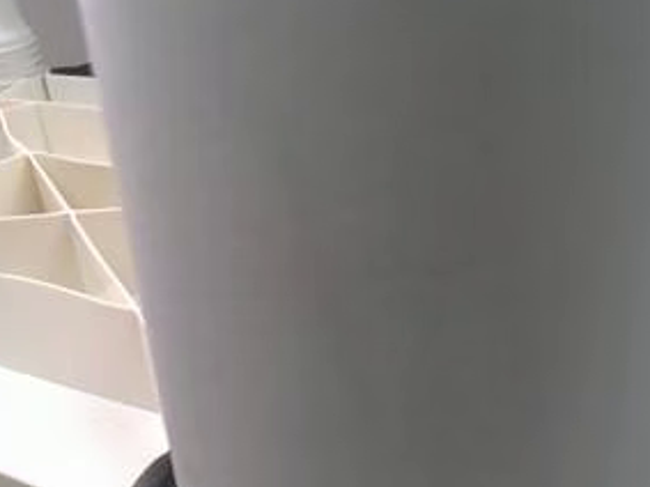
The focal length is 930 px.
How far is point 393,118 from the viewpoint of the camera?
0.046m

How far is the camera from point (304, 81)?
47 mm

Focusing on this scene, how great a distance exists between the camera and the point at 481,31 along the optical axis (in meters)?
0.044

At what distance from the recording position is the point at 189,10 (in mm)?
49

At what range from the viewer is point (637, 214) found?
4.6cm

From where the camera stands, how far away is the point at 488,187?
0.150 ft

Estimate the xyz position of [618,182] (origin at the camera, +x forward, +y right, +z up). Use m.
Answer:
(0.045, 0.015, 0.003)

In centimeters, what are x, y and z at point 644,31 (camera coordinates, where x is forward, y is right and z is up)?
(4.3, 1.5, 1.0)

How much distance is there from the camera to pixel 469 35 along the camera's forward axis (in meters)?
0.044

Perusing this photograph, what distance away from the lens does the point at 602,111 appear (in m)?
0.044

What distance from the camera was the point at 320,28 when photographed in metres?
0.046
